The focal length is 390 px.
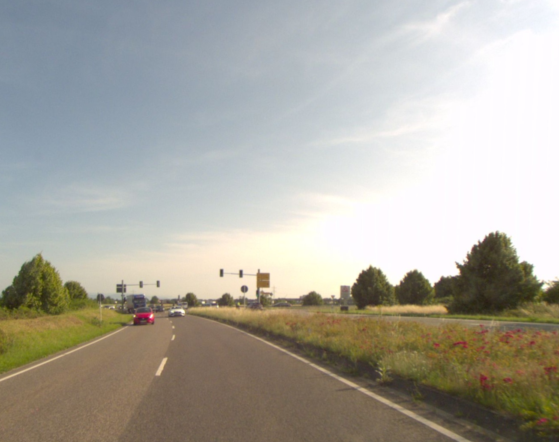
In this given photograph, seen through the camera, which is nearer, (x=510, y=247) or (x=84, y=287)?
(x=510, y=247)

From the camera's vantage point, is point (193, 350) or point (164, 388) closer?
point (164, 388)

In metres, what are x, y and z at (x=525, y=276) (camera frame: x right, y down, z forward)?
(20.67, 5.08, 36.30)

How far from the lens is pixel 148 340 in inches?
677

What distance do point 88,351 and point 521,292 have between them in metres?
35.6

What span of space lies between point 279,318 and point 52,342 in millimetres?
10478

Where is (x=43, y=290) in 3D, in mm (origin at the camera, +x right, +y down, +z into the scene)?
(-17261, 4864, 26070)

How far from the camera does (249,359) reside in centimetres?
1078

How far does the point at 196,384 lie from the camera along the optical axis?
293 inches

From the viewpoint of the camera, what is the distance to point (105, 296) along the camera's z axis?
2755 cm

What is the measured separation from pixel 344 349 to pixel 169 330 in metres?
17.3

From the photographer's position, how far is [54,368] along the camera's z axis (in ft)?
32.3

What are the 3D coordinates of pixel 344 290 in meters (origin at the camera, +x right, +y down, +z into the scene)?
(7.95, 8.86, 50.01)

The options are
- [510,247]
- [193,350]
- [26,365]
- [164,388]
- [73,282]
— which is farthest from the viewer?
[73,282]

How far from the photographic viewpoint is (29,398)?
638 centimetres

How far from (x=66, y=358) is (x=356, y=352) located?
9397 millimetres

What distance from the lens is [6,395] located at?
6668mm

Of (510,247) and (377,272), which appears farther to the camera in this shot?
(377,272)

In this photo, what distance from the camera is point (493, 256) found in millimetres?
37220

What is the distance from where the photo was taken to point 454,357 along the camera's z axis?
714cm

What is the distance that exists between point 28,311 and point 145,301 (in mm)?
54343

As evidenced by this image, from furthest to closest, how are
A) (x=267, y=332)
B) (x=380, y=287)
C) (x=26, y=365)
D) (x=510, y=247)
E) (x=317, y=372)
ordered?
1. (x=380, y=287)
2. (x=510, y=247)
3. (x=267, y=332)
4. (x=26, y=365)
5. (x=317, y=372)

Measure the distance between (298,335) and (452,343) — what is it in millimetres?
5182
